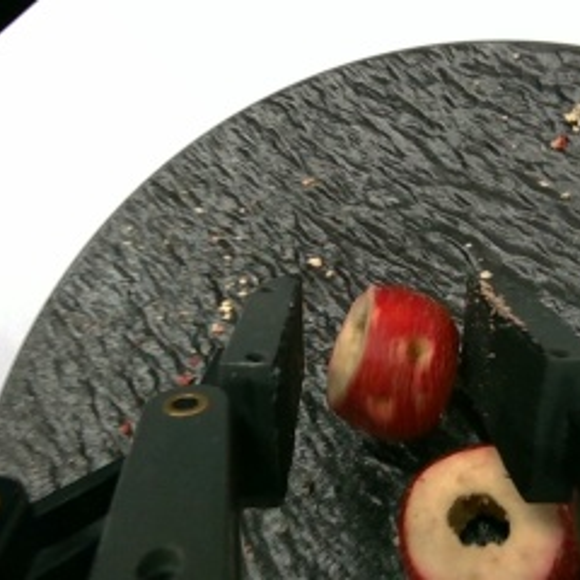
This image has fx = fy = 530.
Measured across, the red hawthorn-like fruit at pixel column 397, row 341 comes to two centimetres.
